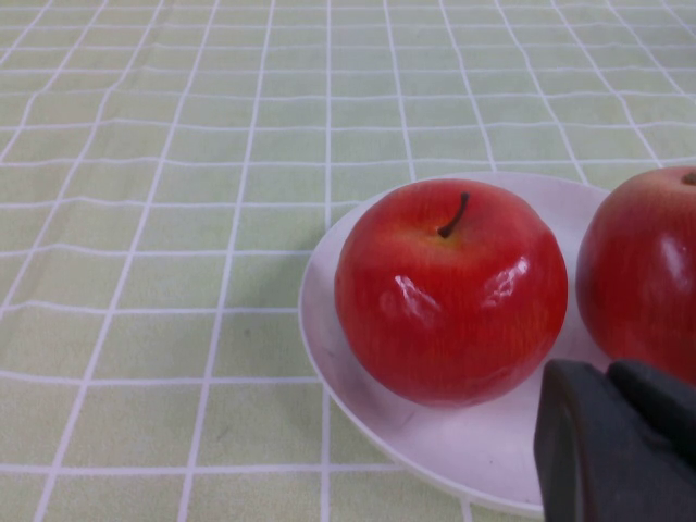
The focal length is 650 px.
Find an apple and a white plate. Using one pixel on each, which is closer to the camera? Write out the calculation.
Apple: pixel (450, 283), depth ~ 20.6 cm
White plate: pixel (472, 451), depth ~ 23.9 cm
Depths: 20.6 < 23.9
Closer: apple
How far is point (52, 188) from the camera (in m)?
0.366
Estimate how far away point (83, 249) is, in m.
0.328
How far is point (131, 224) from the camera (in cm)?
34.3
